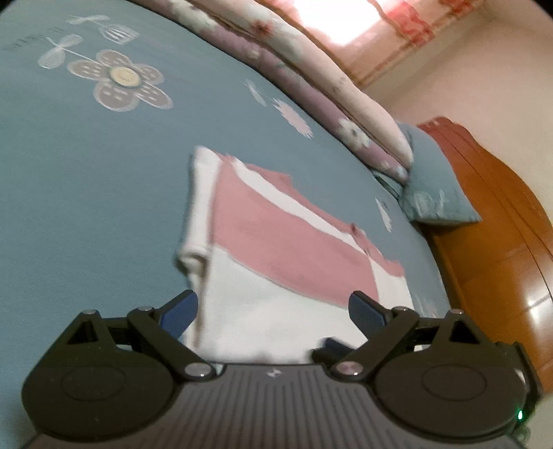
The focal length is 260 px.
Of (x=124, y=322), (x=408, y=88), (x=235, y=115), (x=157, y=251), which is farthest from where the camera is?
(x=408, y=88)

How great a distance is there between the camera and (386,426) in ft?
0.122

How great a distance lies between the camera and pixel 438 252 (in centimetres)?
100.5

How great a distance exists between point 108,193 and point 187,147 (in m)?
0.132

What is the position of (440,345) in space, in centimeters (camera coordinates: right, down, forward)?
(5.1, 3.5, 6.1)

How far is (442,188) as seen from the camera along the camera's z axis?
3.100 ft

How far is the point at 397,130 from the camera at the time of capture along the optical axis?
961 millimetres

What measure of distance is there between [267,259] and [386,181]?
3.035 feet

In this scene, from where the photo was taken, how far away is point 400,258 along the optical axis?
641mm

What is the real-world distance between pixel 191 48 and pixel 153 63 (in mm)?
217

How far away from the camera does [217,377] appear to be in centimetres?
5.4

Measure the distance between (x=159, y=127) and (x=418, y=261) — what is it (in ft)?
2.773

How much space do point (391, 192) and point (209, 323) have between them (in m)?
1.039

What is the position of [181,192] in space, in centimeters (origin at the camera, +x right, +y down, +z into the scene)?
(-9.4, -4.1, 25.1)

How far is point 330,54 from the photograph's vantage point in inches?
71.67

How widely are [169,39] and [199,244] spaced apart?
1.848ft

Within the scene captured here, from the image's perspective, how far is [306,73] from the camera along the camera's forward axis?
72.9cm

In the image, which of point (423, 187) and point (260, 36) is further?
point (423, 187)

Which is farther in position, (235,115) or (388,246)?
(388,246)

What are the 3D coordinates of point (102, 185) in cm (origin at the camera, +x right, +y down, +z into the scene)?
(-15.1, -4.1, 18.8)

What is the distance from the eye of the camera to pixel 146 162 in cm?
23.6

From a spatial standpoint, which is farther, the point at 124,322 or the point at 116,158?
the point at 116,158

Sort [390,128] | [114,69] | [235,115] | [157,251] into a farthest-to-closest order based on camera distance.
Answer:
[390,128] > [235,115] > [114,69] > [157,251]
